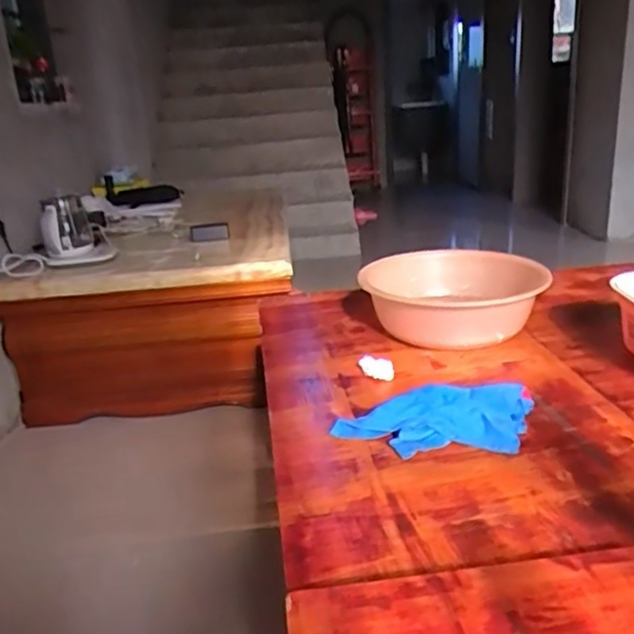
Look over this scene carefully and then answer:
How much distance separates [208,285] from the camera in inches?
71.77

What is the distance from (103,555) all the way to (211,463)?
0.437 meters

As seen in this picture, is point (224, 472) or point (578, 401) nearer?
point (578, 401)

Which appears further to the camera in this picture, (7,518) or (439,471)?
(7,518)

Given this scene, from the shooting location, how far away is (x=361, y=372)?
1.007 metres

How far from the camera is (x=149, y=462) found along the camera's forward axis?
6.479ft

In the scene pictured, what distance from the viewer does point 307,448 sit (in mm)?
801

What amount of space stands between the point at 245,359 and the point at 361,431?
3.752ft

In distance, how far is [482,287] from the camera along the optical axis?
119.8 centimetres

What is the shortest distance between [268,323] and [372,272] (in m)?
0.228

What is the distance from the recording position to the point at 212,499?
6.419ft

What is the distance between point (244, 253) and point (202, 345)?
1.135 feet

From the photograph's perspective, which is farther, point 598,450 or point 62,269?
point 62,269

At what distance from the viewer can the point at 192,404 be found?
1.973 m

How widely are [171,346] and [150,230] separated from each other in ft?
2.326

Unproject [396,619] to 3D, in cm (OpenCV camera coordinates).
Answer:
(6.5, 24.9, 51.4)

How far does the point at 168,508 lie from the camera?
1.940m

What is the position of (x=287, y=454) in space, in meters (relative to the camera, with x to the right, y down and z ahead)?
(-0.038, 0.174, 0.790)

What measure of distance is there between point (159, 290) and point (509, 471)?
52.28 inches

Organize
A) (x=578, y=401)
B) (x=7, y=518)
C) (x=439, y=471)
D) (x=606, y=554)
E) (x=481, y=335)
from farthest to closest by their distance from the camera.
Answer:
1. (x=7, y=518)
2. (x=481, y=335)
3. (x=578, y=401)
4. (x=439, y=471)
5. (x=606, y=554)

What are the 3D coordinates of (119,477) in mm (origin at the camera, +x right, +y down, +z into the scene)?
(-624, 509, 1973)

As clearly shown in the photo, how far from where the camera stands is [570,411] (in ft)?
2.786

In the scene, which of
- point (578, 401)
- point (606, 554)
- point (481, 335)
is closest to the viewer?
point (606, 554)
